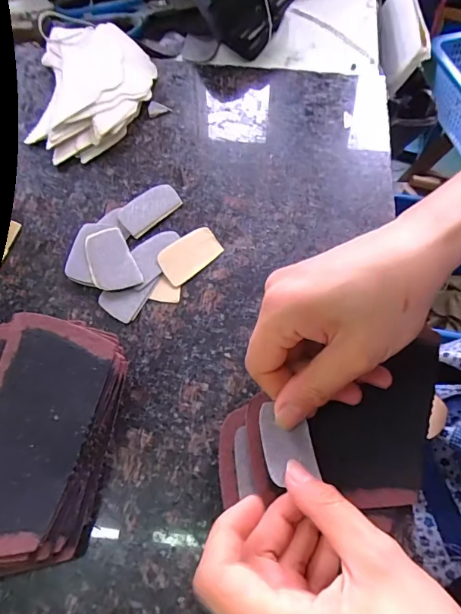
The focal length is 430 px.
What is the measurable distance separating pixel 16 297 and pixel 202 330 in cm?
13.2

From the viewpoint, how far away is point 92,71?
0.37 m

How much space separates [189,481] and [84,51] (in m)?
0.38

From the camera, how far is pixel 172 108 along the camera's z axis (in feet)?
1.25

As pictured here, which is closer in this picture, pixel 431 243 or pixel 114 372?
pixel 431 243

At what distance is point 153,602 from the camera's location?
0.22 meters

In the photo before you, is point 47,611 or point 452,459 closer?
point 47,611

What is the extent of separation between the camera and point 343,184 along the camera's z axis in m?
0.34

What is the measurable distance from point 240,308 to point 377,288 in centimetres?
10.6

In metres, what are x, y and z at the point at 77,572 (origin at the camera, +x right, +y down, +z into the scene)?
(-0.081, 0.140, 0.226)

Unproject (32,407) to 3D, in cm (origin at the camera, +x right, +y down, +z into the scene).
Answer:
(-10.7, 5.5, 23.2)

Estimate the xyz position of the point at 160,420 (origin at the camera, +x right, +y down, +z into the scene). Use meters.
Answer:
(-0.043, 0.069, 0.261)

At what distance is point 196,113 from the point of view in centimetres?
37.9

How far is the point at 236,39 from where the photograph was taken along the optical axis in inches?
16.53

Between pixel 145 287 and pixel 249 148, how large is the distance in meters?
0.15

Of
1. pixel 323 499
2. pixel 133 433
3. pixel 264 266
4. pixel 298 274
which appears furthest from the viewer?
pixel 264 266

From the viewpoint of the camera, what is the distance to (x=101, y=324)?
0.29 metres

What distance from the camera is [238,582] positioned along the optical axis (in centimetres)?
17.2

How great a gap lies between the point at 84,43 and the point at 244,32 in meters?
0.15

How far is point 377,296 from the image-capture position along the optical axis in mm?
213

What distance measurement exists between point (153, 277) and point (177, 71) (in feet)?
0.74

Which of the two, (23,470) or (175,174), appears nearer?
(23,470)

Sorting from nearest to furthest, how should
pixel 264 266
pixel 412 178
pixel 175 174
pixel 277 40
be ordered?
1. pixel 264 266
2. pixel 175 174
3. pixel 277 40
4. pixel 412 178
